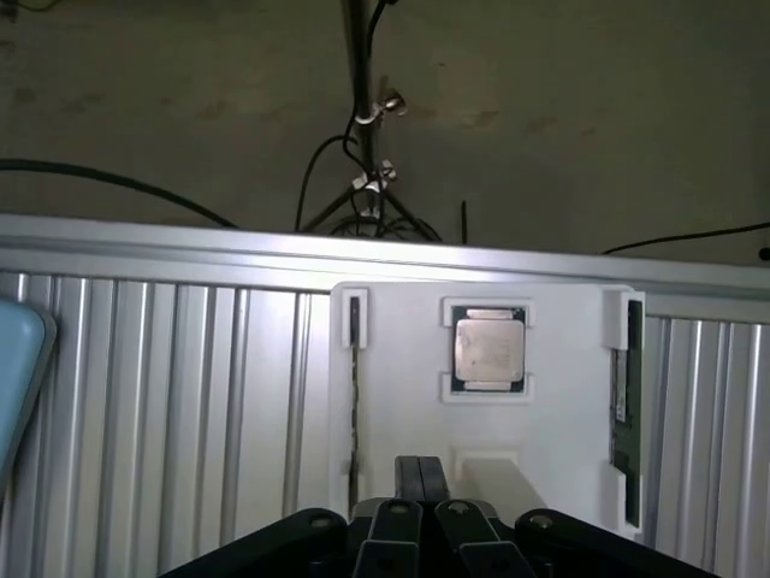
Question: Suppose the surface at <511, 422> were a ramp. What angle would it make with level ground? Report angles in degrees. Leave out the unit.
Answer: 1

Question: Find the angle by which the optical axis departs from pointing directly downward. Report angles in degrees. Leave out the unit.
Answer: 2

